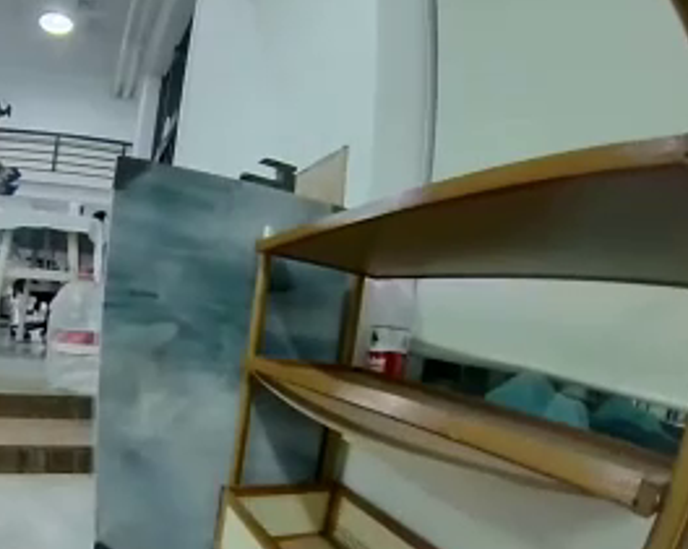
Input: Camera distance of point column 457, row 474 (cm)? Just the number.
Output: 62.5
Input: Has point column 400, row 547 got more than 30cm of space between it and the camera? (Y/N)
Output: Y.
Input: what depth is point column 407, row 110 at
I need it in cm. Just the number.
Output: 106.6
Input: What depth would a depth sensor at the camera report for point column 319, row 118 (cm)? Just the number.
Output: 124.3
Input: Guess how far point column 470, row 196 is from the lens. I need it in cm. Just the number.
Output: 39.9
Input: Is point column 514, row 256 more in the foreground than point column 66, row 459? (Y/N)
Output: Y.
